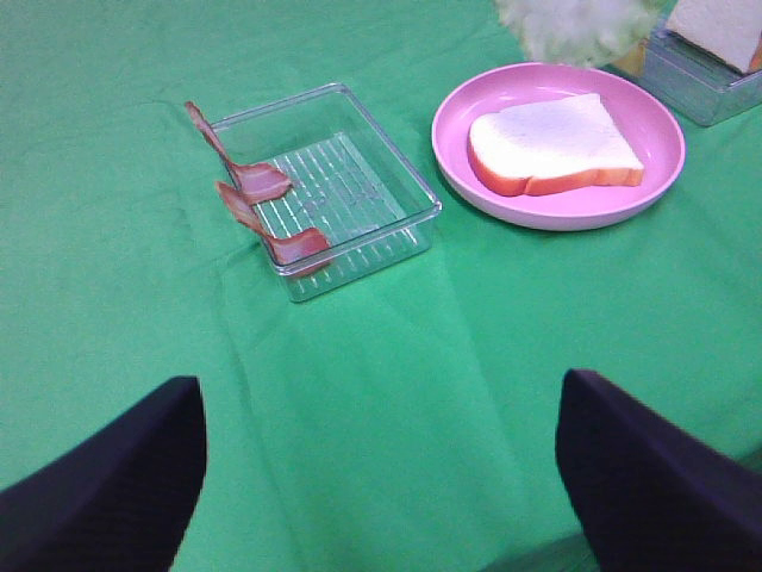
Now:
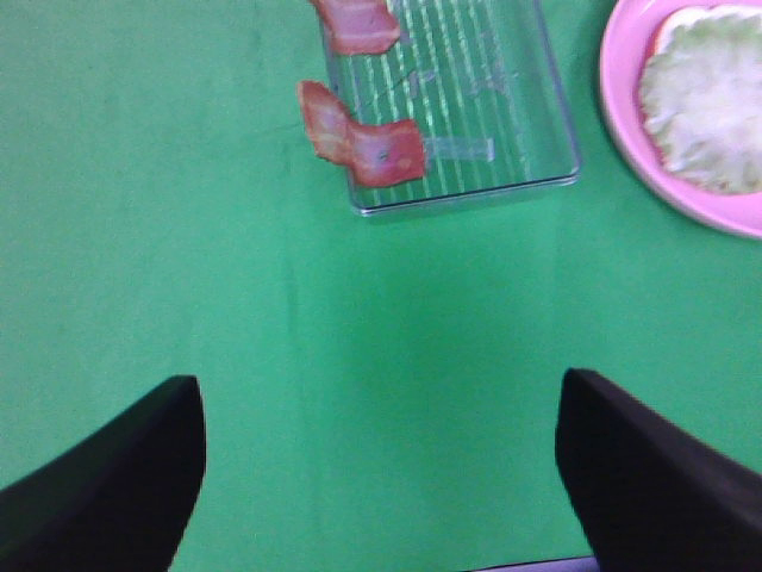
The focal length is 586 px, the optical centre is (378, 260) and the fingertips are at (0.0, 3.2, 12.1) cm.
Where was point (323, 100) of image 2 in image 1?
[236, 196]
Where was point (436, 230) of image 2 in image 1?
[352, 294]
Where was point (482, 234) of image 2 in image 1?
[391, 287]
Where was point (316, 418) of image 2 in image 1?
[282, 480]
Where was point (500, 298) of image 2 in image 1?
[420, 328]
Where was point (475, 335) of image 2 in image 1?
[408, 364]
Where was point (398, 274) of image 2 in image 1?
[329, 334]
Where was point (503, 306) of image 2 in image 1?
[425, 333]
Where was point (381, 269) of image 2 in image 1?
[314, 334]
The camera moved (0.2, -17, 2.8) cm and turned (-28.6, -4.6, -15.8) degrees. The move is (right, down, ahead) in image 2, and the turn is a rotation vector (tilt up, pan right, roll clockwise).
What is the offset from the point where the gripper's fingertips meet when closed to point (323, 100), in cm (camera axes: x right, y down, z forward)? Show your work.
Same point in image 1: (236, 196)
Lens distortion: small
With the camera's turn undone = (236, 196) rotated by (28.6, 4.6, 15.8) degrees = (333, -181)
Shift in y = -181 - 100 = -281 px
Pixels from centre = -181 - 260 = -441 px
Depth = (focal length * move down - pixels from centre * move ahead) / shift = (586 * (-17) - (-441) * 2.8) / (-281) = (-9962 - (-1234.8)) / (-281) = -8727.2 / (-281) = 31.1 cm
Right of the camera = (x - centre x) * depth / focal length = (323 - 378) * 31.1 / 586 = -2.9 cm
Down from the camera = (y - centre y) * depth / focal length = (100 - 260) * 31.1 / 586 = -8.5 cm
Offset = (right, down, depth) - fingertips = (-2.9, -8.5, 31.1) - (0.0, 3.2, 12.1) = (-2.9, -11.7, 19.0) cm
Is that point where the fingertips would close? no
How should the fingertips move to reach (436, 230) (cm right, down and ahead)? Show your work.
Same point in image 1: (352, 294)
Lens distortion: small
With the camera's turn undone = (352, 294) rotated by (28.6, 4.6, 15.8) degrees = (434, -15)
Shift in y = -15 - 230 = -245 px
Pixels from centre = -15 - 260 = -275 px
Depth = (focal length * move down - pixels from centre * move ahead) / shift = (586 * (-17) - (-275) * 2.8) / (-245) = (-9962 - (-770)) / (-245) = -9192 / (-245) = 37.5 cm
Right of the camera = (x - centre x) * depth / focal length = (436 - 378) * 37.5 / 586 = 3.7 cm
Down from the camera = (y - centre y) * depth / focal length = (230 - 260) * 37.5 / 586 = -1.9 cm
Offset = (right, down, depth) - fingertips = (3.7, -1.9, 37.5) - (0.0, 3.2, 12.1) = (3.7, -5.1, 25.4) cm
Is that point where the fingertips would close? no
